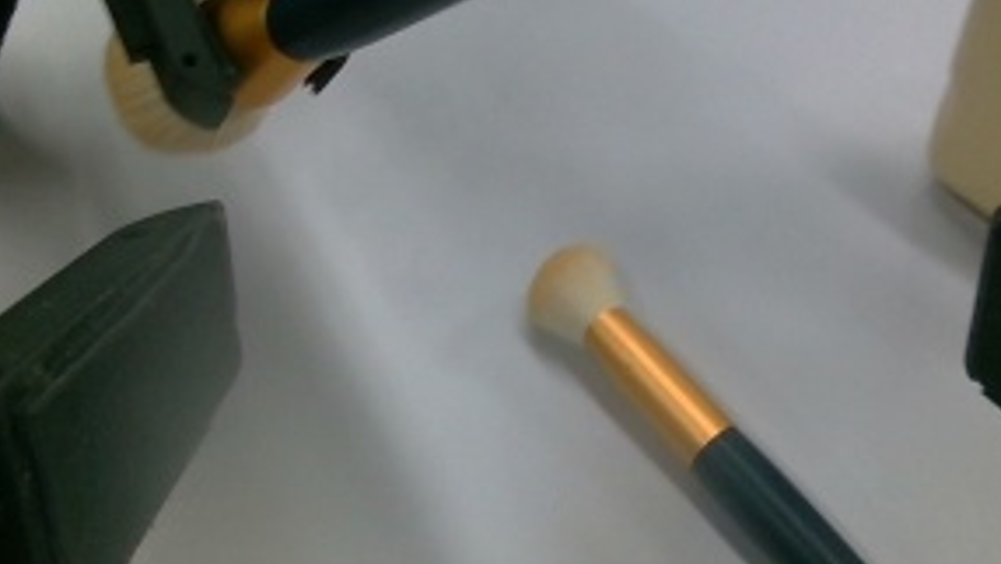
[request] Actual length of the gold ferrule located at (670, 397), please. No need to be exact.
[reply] Approximately 4 centimeters.
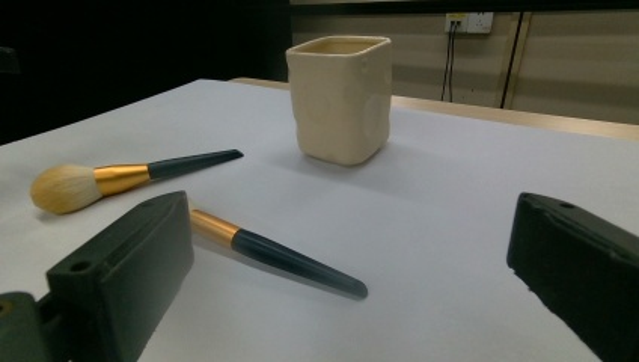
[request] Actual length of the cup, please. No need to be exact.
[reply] Approximately 13 centimeters.
